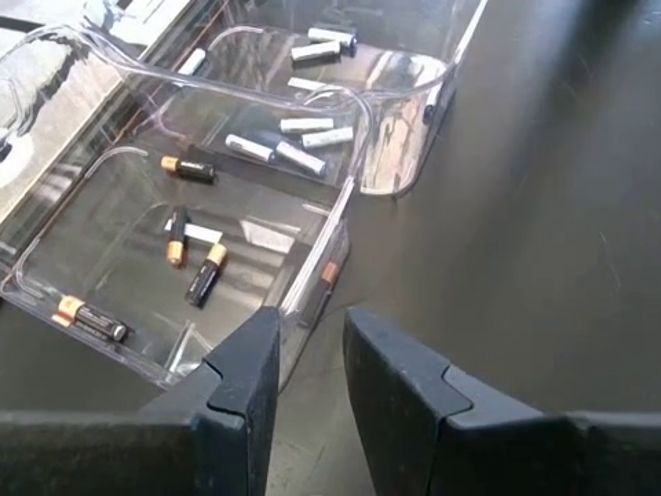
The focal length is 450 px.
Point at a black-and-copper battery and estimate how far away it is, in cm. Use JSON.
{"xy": [207, 274], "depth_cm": 30.1}
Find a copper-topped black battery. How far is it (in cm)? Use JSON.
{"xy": [179, 212], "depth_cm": 33.2}
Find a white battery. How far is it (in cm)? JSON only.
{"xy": [332, 137], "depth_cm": 34.0}
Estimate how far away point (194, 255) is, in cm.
32.0
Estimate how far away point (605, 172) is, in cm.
29.6
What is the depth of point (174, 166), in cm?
34.9
